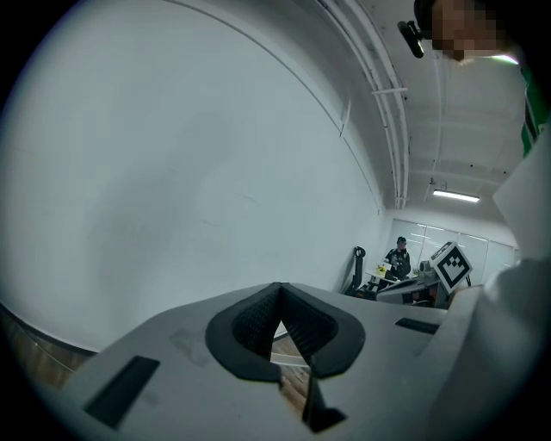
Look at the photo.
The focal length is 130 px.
> farther from camera: the point at (321, 211) than the point at (173, 145)? Reply YES or NO.
YES.
> farther from camera: the point at (363, 237) than the point at (325, 106)? Reply YES or NO.
YES.
> farther from camera: the point at (215, 190) than the point at (271, 273)? Reply YES or NO.
NO.
> What distance is the point at (224, 251) from the camera at?
22.8 inches.
